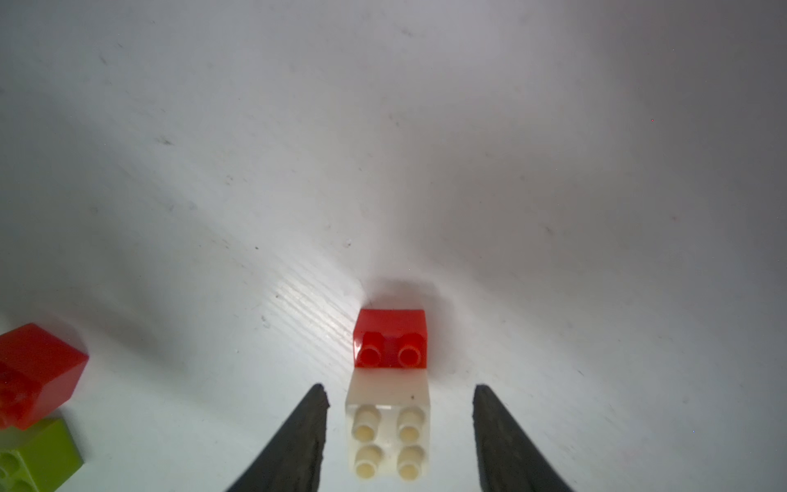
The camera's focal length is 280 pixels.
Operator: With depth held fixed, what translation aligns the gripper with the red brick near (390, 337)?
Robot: Getting the TCP in line with the red brick near (390, 337) takes 2 millimeters left and 6 millimeters up.
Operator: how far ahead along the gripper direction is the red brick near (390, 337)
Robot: The along-axis distance from the fingertips to the red brick near (390, 337) works out to 23 millimeters.
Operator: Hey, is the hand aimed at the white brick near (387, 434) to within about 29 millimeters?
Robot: yes
